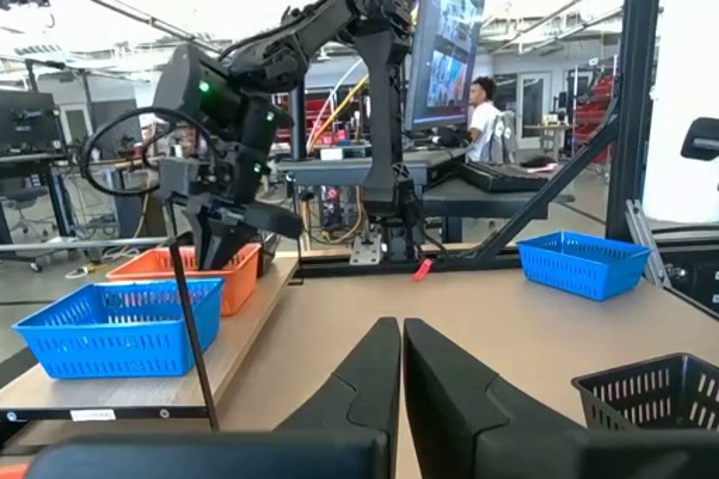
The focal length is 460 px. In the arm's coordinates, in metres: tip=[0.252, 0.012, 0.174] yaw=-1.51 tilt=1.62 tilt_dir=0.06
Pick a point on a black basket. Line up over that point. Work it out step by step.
Black basket: pixel (669, 392)
Where the gripper would land: below the image
Error right in the image ≈ 0.231 m
Error up in the image ≈ 0.218 m
Image right, in the arm's axes = (cos(yaw), sin(yaw)) = (cos(-1.51), sin(-1.51)) = (0.061, -0.998)
Image up, in the arm's axes = (-sin(yaw), cos(yaw)) = (0.998, 0.061)
Move = error right × image right + error up × image up = 0.231 × (0.061, -0.998) + 0.218 × (0.998, 0.061) = (0.232, -0.217) m
Target = tip + move = (0.252, 0.012) + (0.232, -0.217) = (0.484, -0.205) m
Length of the move = √(0.232² + (-0.217)²) = 0.318 m
Already lined up (within 0.02 m)? 0.318 ≥ 0.02, so no
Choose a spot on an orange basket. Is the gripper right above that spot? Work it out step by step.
Orange basket: pixel (238, 288)
Where the gripper would land: below the image
Error right in the image ≈ -0.161 m
Error up in the image ≈ 0.399 m
Image right, in the arm's axes = (cos(yaw), sin(yaw)) = (cos(-1.51), sin(-1.51)) = (0.061, -0.998)
Image up, in the arm's axes = (-sin(yaw), cos(yaw)) = (0.998, 0.061)
Move = error right × image right + error up × image up = -0.161 × (0.061, -0.998) + 0.399 × (0.998, 0.061) = (0.388, 0.185) m
Target = tip + move = (0.252, 0.012) + (0.388, 0.185) = (0.640, 0.197) m
Length of the move = √(0.388² + 0.185²) = 0.430 m
Lined up (within 0.02 m)? 0.430 ≥ 0.02, so no
